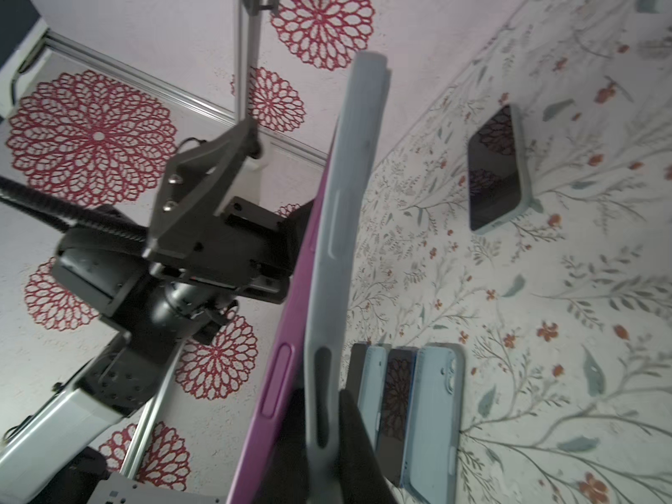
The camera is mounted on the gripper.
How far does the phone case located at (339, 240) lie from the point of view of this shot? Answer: approx. 2.9 inches
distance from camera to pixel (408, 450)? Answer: approx. 13.8 inches
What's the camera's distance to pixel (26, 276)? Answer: approx. 24.4 inches
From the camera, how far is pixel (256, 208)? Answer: approx. 9.0 inches
